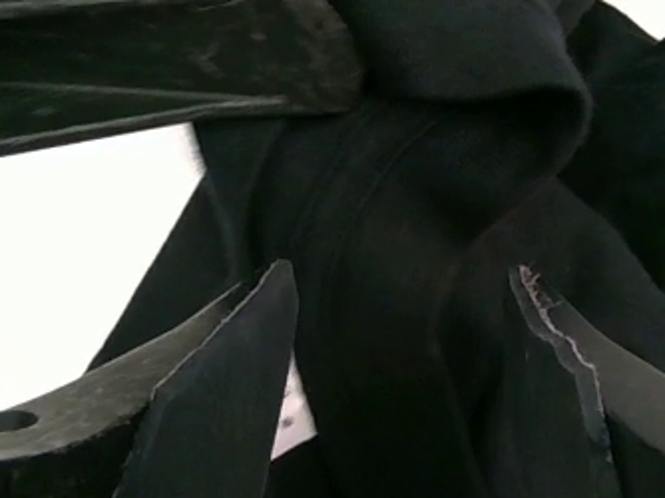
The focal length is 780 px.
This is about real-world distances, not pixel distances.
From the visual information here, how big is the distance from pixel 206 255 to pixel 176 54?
16.7 cm

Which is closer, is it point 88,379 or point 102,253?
point 88,379

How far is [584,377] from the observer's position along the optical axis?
8.9 cm

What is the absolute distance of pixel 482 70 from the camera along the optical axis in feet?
0.443

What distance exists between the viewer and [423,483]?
6.49 inches

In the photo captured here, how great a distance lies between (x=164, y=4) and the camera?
123mm

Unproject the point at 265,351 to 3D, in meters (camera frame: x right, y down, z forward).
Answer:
(-0.010, 0.016, 0.128)

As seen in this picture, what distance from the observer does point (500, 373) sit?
17.3 centimetres

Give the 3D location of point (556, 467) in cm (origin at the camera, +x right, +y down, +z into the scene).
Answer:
(2.8, 2.7, 9.6)

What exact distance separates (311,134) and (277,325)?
0.037 metres

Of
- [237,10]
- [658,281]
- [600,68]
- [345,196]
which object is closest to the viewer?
[237,10]

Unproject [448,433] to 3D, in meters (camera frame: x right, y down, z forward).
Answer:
(0.024, 0.038, 0.160)

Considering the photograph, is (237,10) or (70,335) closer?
(237,10)

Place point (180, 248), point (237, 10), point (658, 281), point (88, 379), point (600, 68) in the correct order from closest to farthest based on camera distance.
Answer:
point (88, 379) → point (237, 10) → point (658, 281) → point (600, 68) → point (180, 248)

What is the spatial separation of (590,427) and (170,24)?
89 millimetres

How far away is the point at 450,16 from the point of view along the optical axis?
0.449 feet

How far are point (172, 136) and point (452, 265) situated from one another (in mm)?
191

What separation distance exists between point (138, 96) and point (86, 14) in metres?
0.017

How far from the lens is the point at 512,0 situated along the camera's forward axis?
0.139 meters

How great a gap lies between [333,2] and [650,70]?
0.522 feet

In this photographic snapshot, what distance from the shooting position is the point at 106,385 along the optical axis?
91 millimetres

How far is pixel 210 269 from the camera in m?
0.291

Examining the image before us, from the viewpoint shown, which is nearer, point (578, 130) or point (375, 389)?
point (578, 130)
